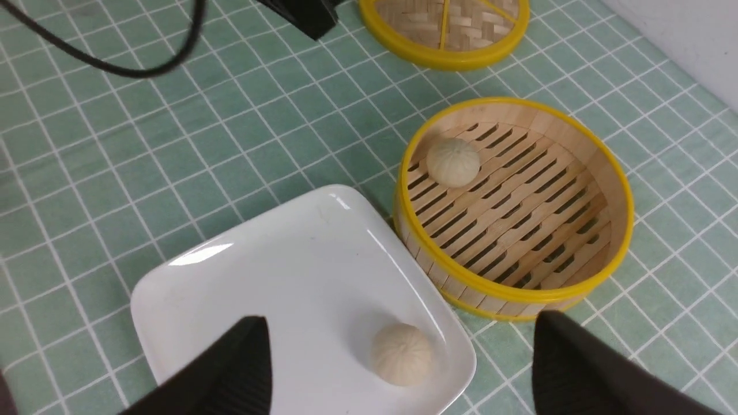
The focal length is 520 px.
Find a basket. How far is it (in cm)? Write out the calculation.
Location: (516, 238)
Endpoints: (438, 113), (584, 295)
Apparent size = √((584 − 438)² + (295 − 113)²) = 233 px
Physical size ≈ 22.7 cm
Distance = focal length × physical size ÷ apparent size = 520 × 22.7 ÷ 233 = 50.7 cm
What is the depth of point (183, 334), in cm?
46.5
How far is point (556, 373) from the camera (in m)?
0.105
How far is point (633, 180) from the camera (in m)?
0.608
